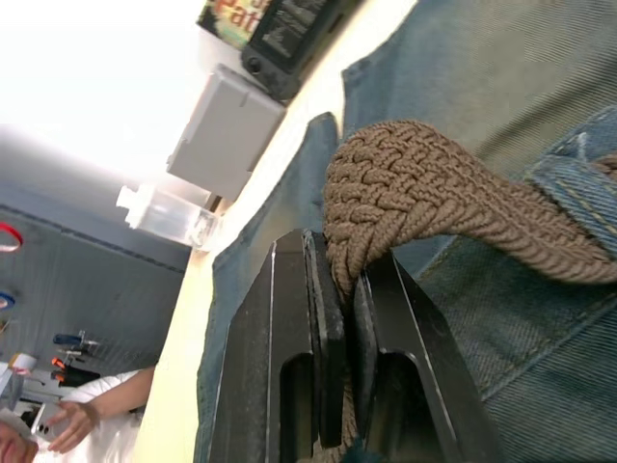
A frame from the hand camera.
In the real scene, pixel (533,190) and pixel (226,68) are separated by 53 cm, point to point.
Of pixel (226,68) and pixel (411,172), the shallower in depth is pixel (411,172).
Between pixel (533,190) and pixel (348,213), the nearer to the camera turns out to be pixel (348,213).
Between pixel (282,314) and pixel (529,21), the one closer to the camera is pixel (282,314).
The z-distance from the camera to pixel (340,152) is 8 cm.
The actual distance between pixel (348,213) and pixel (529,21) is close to 18 cm.
